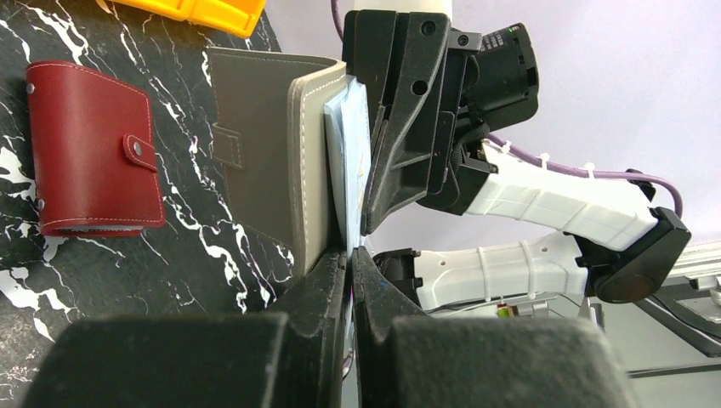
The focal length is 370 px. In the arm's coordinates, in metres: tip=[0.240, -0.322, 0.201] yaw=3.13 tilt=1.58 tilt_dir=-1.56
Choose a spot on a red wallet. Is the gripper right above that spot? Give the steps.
Red wallet: at (91, 119)
Spot straight below the gripper: (40, 324)
Error right in the picture: about -0.053 m (as if seen from straight overhead; perspective puts the point's pixel right of the landing spot)
Error up in the picture: about 0.108 m
Picture right, in the arm's axes = (cos(yaw), sin(yaw)) = (cos(3.13), sin(3.13)) = (-1.000, 0.012)
Picture up, in the arm's axes = (-sin(yaw), cos(yaw)) = (-0.012, -1.000)
Move = error right * picture right + error up * picture up = -0.053 * (-1.000, 0.012) + 0.108 * (-0.012, -1.000) = (0.052, -0.109) m
Goal = tip + move = (0.240, -0.322) + (0.052, -0.109) = (0.292, -0.431) m
Distance to move = sqrt(0.052^2 + (-0.109)^2) = 0.121 m
Lined up (within 0.02 m)? 0.121 >= 0.02, so no
